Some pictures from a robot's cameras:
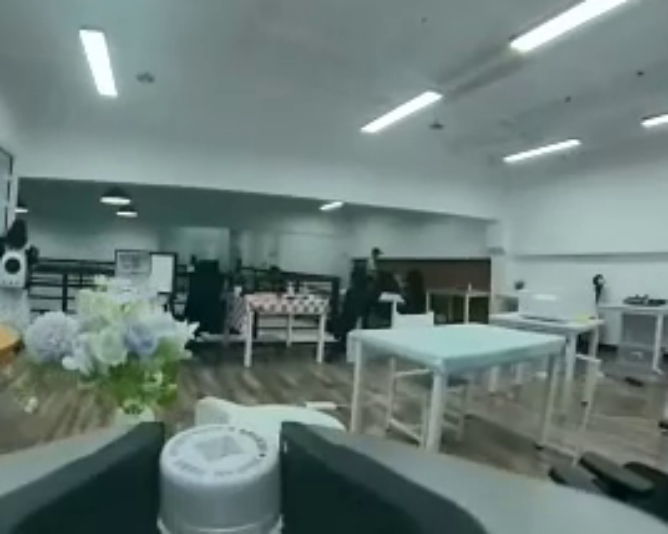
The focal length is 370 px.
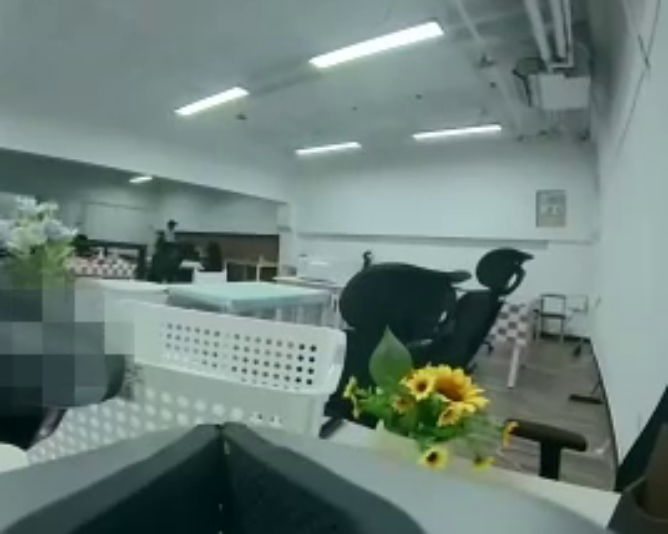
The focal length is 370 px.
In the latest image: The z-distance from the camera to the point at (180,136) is 5.45m.
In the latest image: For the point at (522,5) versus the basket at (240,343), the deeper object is the point at (522,5).
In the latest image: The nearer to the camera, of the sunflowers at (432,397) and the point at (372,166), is the sunflowers at (432,397).
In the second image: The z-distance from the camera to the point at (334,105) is 5.99m.
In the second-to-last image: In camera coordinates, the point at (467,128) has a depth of 6.08m.
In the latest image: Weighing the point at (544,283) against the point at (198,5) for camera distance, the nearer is the point at (198,5).
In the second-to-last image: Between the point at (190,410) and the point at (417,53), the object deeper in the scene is the point at (417,53).
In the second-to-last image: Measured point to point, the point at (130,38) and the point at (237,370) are 3.94m apart.
